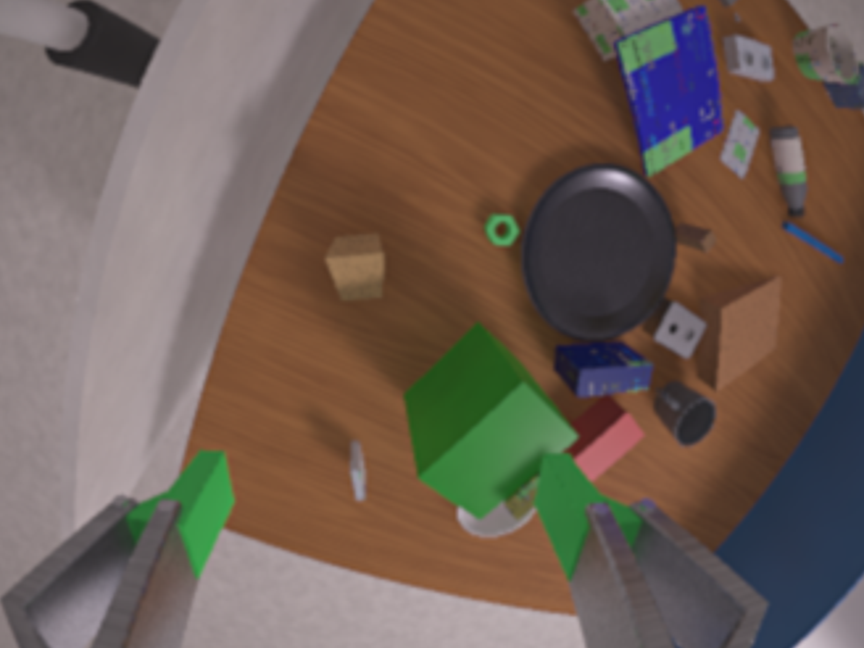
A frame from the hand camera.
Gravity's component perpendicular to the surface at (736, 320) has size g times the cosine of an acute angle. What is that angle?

15 degrees

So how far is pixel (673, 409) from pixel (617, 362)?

14.9 cm

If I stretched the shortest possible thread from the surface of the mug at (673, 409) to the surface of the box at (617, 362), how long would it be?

5.8 cm

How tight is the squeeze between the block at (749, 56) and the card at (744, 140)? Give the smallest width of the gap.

5.5 cm

